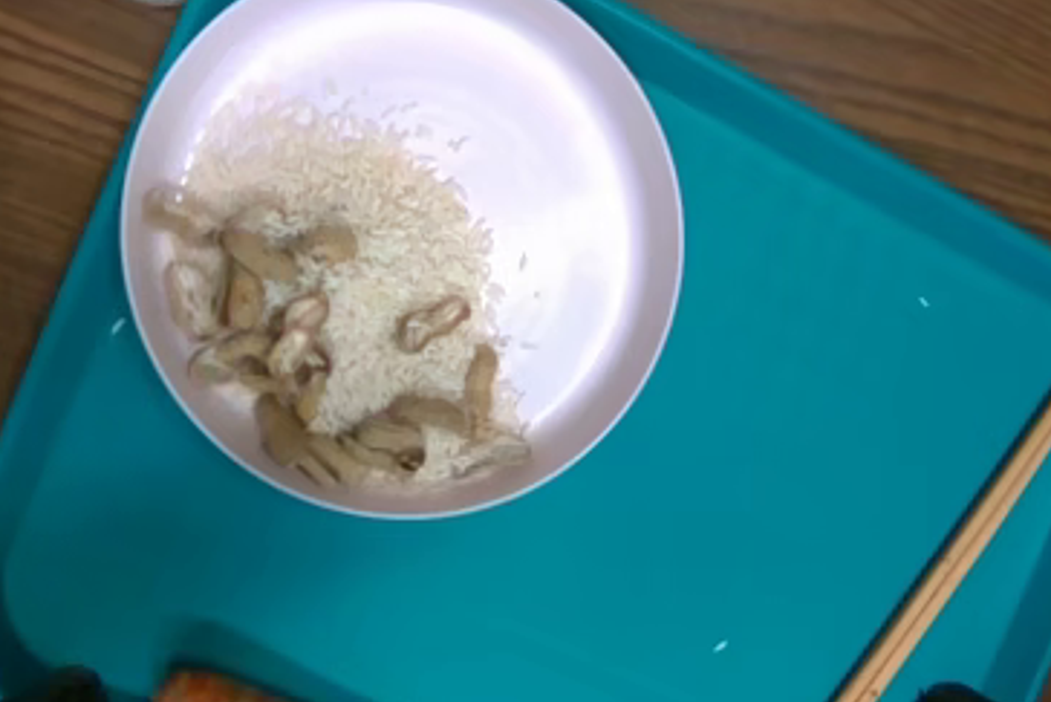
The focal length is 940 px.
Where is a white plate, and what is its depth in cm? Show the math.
Position in the image: (379, 33)
Edge pixels: (122, 234), (679, 234)
Size in pixels = 679 - 122 = 557 px
Real size ≈ 18.6 cm
Depth = focal length × real size / size in pixels = 940 × 18.6 / 557 = 31.4 cm
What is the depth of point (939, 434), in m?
0.388
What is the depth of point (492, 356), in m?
0.333
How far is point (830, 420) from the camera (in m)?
0.375
